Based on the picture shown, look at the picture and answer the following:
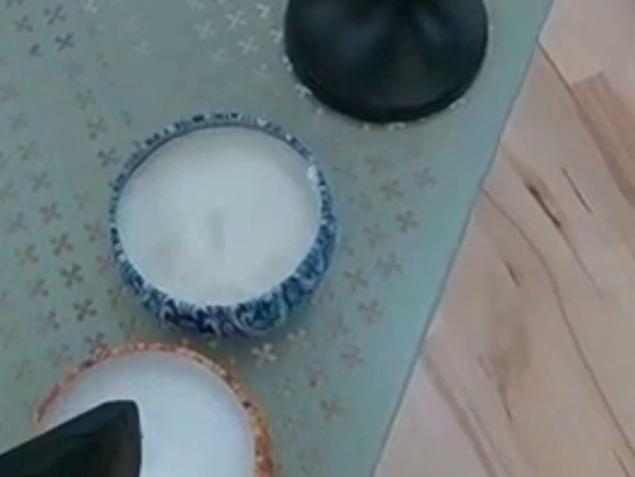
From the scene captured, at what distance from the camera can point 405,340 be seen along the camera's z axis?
234 mm

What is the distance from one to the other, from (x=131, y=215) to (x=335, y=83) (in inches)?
3.47

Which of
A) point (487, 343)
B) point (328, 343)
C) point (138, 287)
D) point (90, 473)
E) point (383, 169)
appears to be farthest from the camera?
point (487, 343)

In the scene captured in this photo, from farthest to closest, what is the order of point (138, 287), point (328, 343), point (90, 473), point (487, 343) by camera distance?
1. point (487, 343)
2. point (328, 343)
3. point (138, 287)
4. point (90, 473)

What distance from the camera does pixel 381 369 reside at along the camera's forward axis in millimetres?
231

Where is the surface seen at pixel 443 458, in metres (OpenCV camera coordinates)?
(0.061, 0.107, 0.369)

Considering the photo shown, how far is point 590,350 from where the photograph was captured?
390 millimetres

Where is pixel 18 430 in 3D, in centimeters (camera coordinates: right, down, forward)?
(-8.6, 5.5, 22.3)

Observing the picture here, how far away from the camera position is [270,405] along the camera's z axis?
227mm

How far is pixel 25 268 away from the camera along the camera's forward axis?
0.790ft

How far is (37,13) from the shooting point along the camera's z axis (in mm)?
269

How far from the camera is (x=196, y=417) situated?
0.645 ft

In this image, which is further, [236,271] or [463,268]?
[463,268]

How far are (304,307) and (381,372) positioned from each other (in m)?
0.031

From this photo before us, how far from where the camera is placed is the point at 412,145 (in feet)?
0.845

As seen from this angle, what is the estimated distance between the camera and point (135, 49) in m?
0.266

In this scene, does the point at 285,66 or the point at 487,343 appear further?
the point at 487,343

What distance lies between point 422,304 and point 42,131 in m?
0.133

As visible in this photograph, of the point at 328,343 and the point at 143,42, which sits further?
the point at 143,42

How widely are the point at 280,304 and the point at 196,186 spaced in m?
0.039

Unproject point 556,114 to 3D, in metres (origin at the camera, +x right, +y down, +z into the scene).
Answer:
(0.134, -0.069, 0.437)

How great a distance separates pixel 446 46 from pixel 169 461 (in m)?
0.155

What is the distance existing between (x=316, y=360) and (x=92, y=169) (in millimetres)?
94
